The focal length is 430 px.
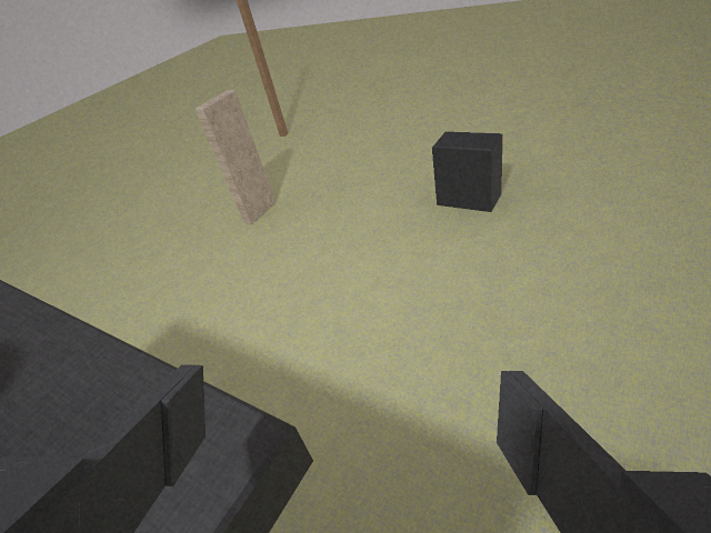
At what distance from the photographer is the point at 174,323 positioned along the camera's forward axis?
1379 millimetres

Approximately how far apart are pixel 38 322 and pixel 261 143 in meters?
2.326

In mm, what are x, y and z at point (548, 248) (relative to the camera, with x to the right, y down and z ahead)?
(581, -56, 1313)

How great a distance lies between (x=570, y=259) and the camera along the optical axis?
1260 millimetres

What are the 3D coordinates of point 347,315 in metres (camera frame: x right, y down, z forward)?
(-0.026, 0.144, 1.258)

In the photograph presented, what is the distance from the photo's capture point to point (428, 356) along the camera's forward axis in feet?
3.588

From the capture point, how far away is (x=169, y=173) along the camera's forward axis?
92.35 inches

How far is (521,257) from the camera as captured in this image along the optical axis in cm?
130.6

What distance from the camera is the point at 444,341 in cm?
112.1

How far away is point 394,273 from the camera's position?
1.358m

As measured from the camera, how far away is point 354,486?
883 millimetres

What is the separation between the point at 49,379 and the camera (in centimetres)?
19.5

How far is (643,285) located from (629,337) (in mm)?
189

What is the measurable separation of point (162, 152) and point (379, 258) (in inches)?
73.64

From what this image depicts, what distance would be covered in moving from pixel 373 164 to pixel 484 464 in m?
1.390

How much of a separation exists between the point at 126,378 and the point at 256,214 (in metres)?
1.630

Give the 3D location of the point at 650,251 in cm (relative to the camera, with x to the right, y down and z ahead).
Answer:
(82.4, -4.3, 122.4)
